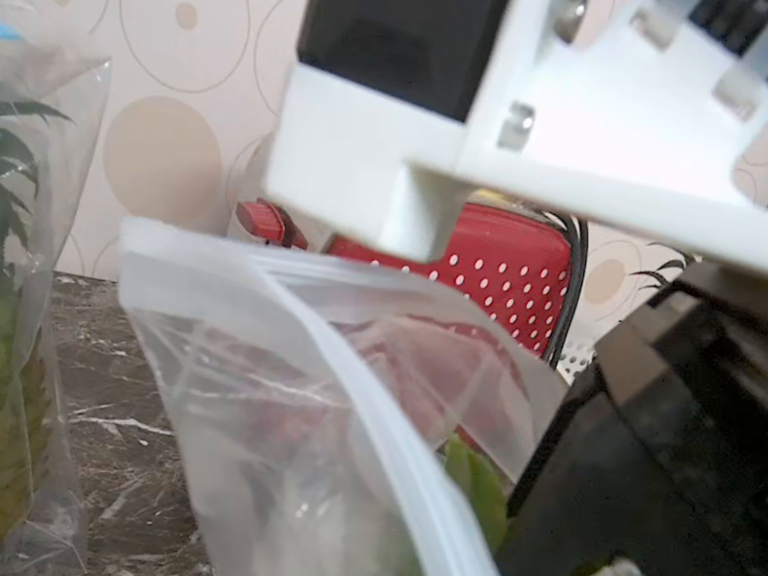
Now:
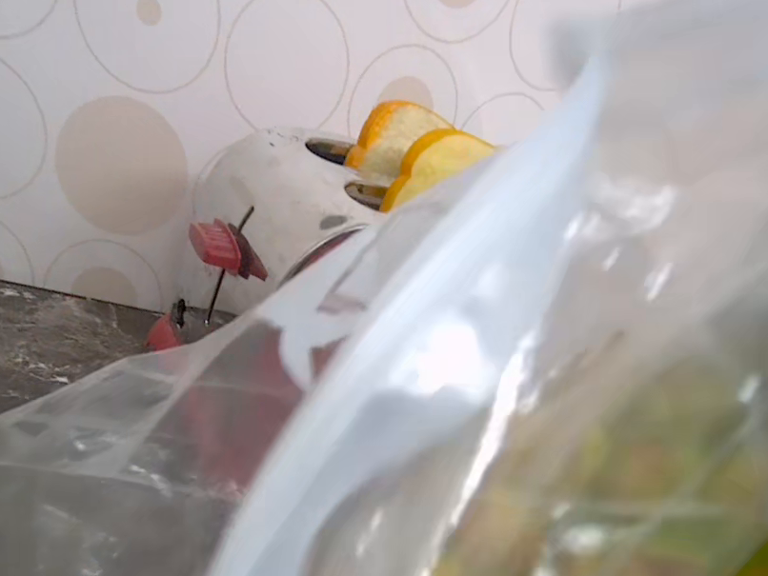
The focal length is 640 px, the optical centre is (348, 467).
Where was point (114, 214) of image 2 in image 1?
[156, 206]
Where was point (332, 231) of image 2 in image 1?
hidden
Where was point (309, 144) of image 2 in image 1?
hidden
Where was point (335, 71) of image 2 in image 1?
hidden
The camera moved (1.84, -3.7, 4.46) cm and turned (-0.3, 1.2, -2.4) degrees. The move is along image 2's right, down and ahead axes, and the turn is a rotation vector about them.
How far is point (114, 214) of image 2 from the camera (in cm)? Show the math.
In image 1: (156, 206)
Lens distortion: small, but non-square pixels can throw off triangulation
Estimated depth ≈ 56.1 cm
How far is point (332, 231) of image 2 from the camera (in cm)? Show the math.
In image 1: hidden, so can't triangulate
Estimated depth ≈ 36.1 cm
